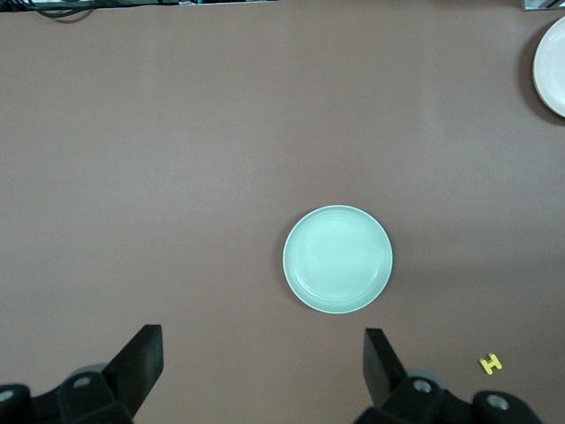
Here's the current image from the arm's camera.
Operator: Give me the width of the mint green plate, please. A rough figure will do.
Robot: Looks like 0.20m.
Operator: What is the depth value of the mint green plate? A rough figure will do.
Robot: 0.64m.
